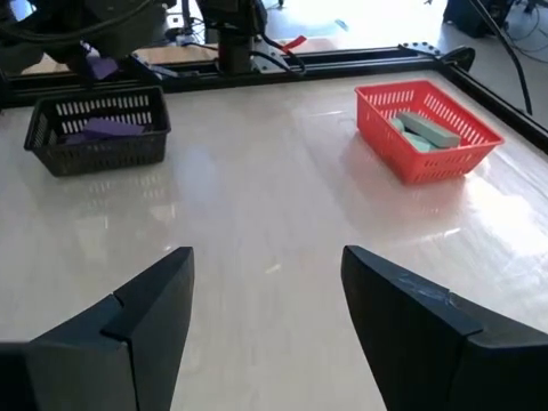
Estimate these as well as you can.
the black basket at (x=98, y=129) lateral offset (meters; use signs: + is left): 0.183
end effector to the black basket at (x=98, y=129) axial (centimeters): 35.2
